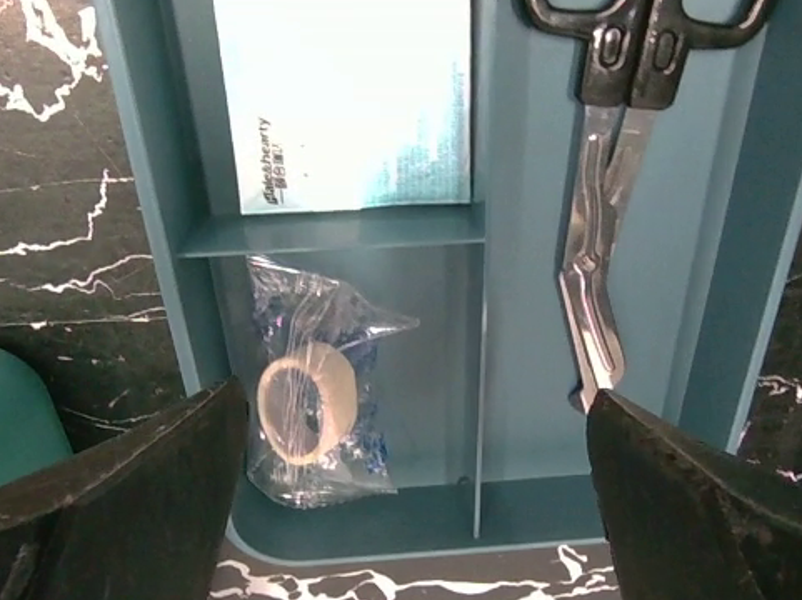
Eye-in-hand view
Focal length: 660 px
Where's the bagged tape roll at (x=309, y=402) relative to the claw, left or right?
Easy: left.
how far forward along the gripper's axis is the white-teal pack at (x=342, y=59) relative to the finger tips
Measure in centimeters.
6.2 centimeters forward.
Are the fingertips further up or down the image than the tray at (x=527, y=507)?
The fingertips are further up in the image.
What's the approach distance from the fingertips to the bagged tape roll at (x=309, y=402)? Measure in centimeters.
Something like 2.3 centimeters.
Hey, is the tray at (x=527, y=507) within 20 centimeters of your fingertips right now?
Yep.
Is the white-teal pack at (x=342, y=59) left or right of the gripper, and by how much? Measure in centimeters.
1.7 centimeters left, more or less.
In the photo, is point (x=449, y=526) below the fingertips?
Yep.
